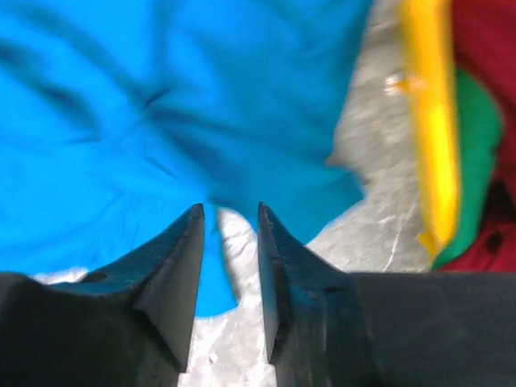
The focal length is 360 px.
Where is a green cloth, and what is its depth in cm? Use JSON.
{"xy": [480, 121], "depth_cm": 19.3}
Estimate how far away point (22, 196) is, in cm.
25.8
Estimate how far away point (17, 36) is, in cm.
21.5
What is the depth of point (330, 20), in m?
0.214
